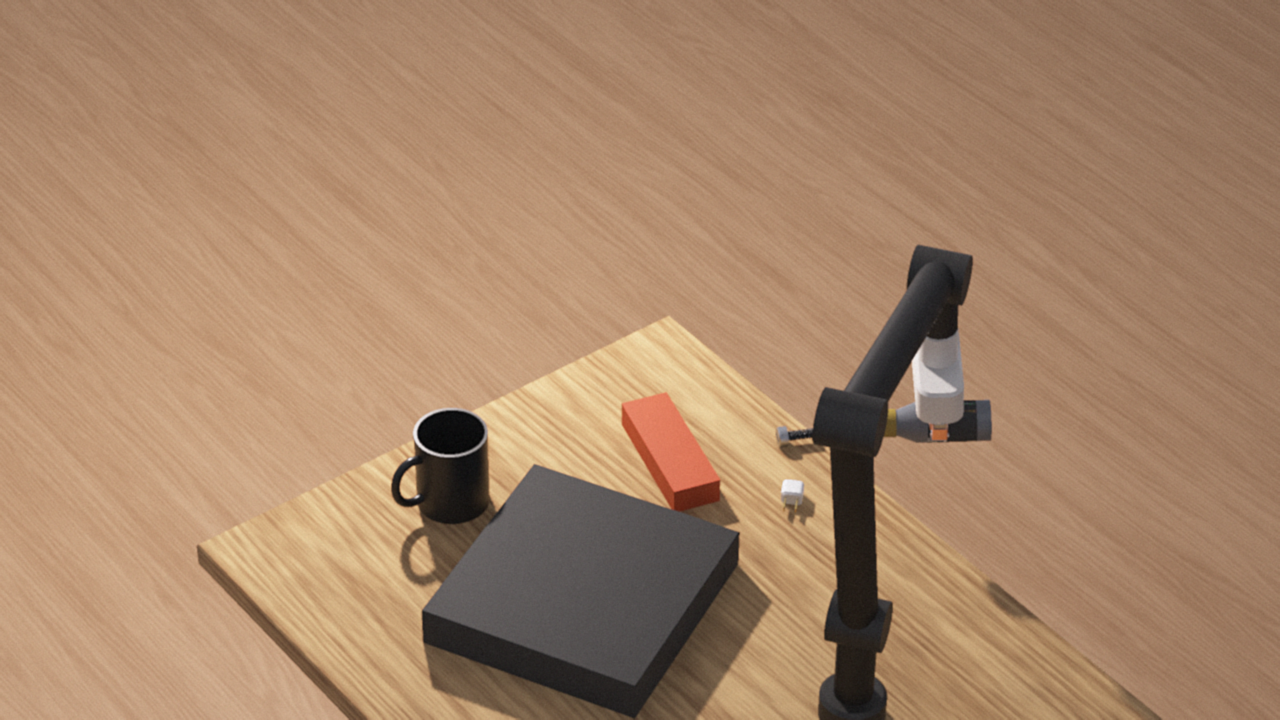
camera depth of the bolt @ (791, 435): 11.6 ft.
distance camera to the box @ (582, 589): 10.8 ft.
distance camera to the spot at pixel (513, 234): 16.3 ft.
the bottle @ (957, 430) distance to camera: 11.0 ft.
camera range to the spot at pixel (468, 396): 15.3 ft.
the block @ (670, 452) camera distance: 11.4 ft.
